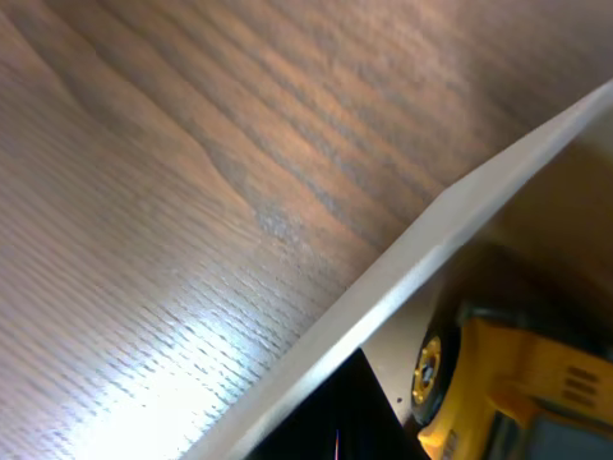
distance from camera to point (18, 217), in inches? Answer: approx. 6.7 inches
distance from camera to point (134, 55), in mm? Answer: approx. 171 millimetres
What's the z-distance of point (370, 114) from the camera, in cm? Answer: approx. 16.1 centimetres
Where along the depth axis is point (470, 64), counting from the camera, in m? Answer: approx. 0.159 metres
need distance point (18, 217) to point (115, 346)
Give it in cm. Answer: approx. 6.4 centimetres
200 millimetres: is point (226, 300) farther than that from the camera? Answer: no
